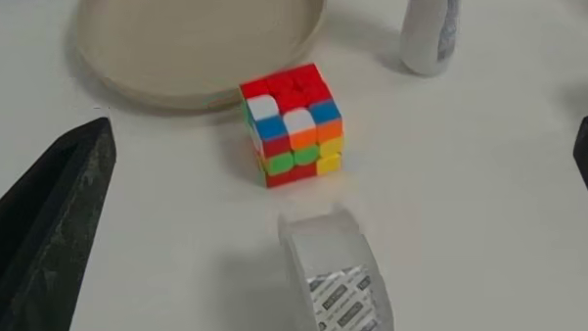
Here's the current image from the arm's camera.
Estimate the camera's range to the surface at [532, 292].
39.1 centimeters
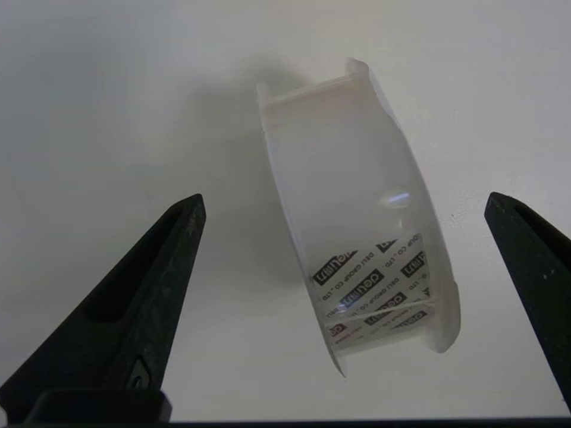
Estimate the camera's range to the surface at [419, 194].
9.7 centimeters
